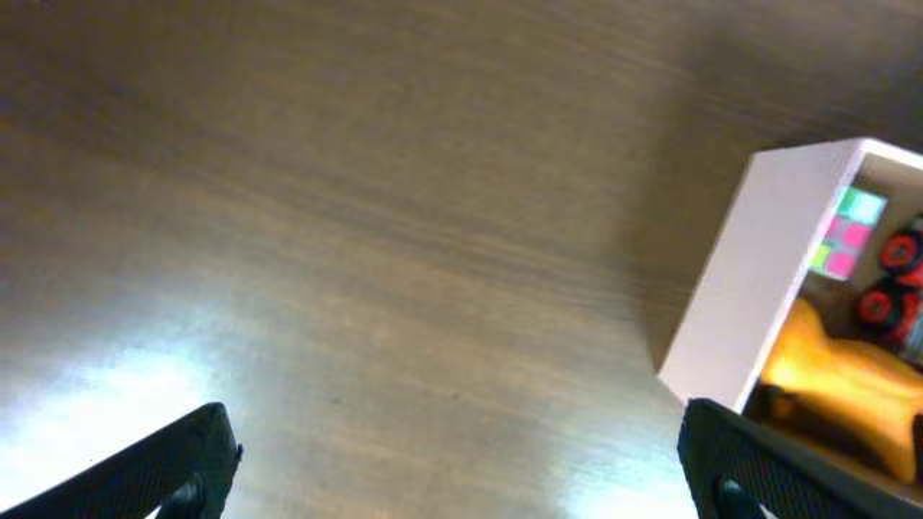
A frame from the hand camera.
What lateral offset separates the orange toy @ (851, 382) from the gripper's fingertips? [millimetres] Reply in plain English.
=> 253 mm right, roughly.
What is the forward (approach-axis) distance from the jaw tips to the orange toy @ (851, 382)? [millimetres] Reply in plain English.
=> Approximately 167 mm.
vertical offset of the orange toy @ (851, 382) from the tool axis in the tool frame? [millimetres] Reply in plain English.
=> It's 133 mm down in the gripper's frame.
